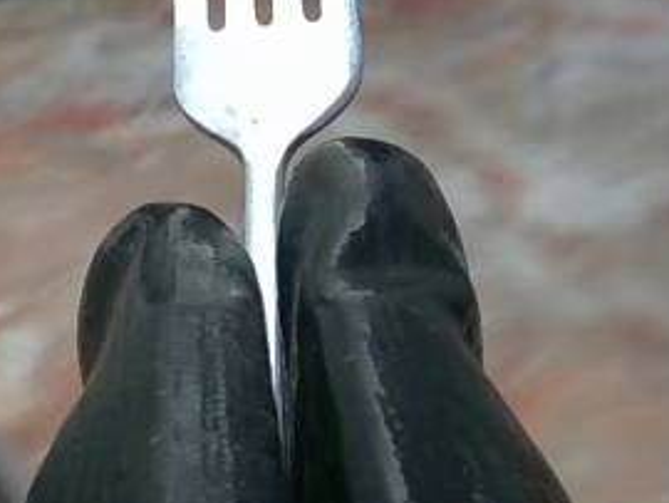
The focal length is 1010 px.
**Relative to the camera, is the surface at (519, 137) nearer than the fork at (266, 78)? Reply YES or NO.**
NO

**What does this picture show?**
Two black gripper fingers are holding a silver metal fork by its handle, with a blurry reddish-brown and grey surface behind it.

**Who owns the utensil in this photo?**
Can't tell from the photo.

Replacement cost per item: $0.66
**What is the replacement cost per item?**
The replacement cost is $0.66 per item.

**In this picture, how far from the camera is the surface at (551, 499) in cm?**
7

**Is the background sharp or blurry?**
It's blurry.

